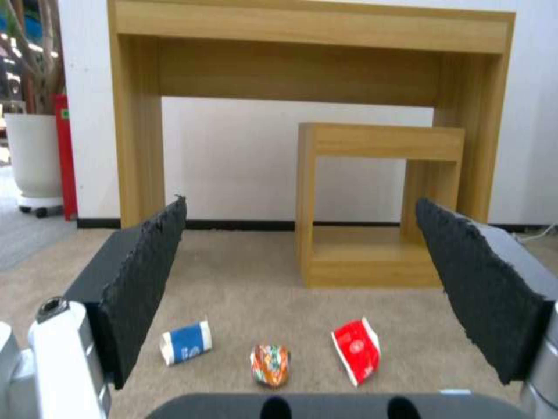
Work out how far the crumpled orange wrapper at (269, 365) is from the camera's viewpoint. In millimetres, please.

644

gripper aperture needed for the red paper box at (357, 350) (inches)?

4.0

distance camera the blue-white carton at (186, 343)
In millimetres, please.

703

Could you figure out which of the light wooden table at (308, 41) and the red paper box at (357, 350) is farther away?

light wooden table

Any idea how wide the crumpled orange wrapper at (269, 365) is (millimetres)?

87

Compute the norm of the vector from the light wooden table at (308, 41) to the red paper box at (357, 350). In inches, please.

27.6

